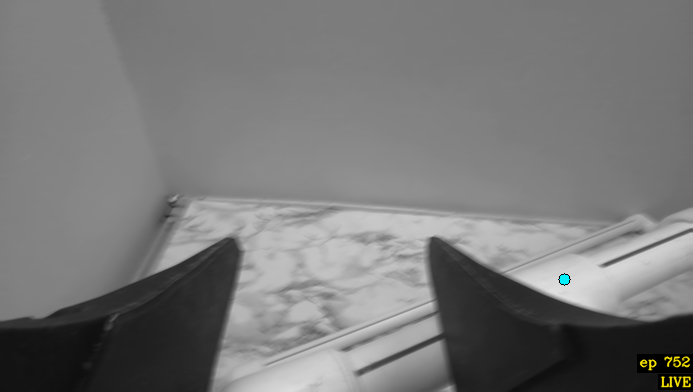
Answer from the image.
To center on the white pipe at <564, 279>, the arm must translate right.
